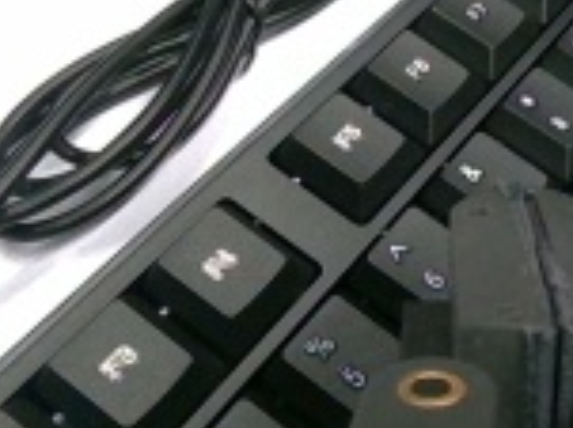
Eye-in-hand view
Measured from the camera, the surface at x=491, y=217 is 9.3cm away.
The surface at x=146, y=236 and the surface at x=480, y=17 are 6.9cm apart.
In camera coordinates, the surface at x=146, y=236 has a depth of 12.4cm.
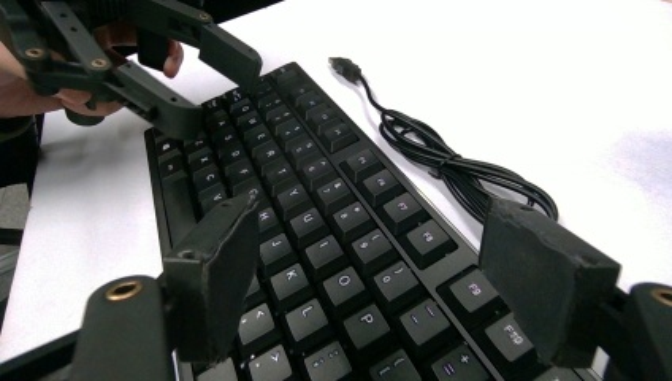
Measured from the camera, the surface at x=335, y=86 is 27.3cm away.
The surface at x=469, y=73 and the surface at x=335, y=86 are 10.1cm apart.
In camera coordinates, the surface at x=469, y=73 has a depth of 24.9cm.
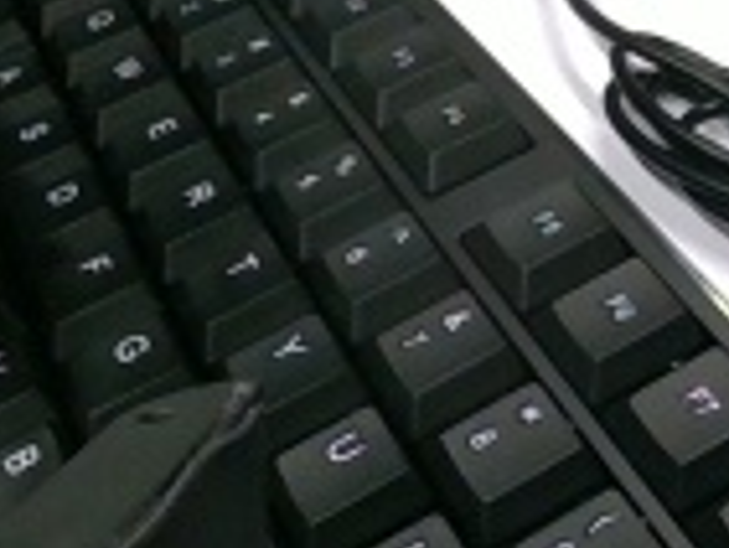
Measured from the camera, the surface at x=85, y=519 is 7.1cm away.
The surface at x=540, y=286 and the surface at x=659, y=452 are 3.2cm apart.
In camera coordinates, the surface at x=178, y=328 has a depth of 17.0cm.
